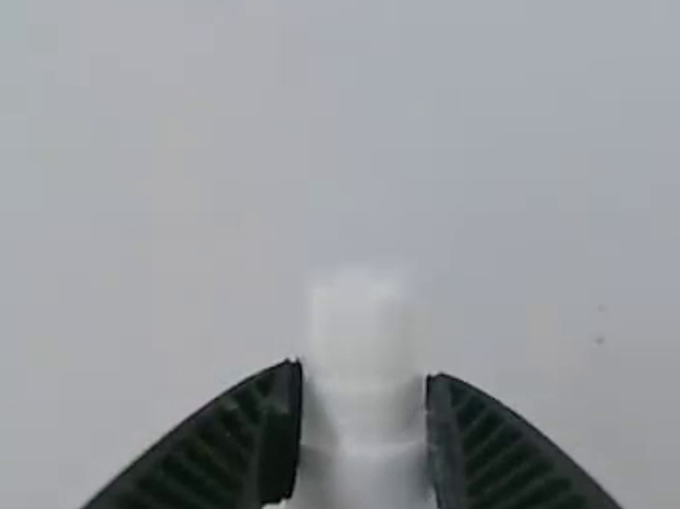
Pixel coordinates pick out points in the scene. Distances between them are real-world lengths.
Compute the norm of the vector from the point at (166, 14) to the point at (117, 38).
2.0cm

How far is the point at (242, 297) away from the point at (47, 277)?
7.6cm

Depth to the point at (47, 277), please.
35.7cm

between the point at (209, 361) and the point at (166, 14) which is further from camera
the point at (209, 361)

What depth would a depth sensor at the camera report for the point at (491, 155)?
31.3cm

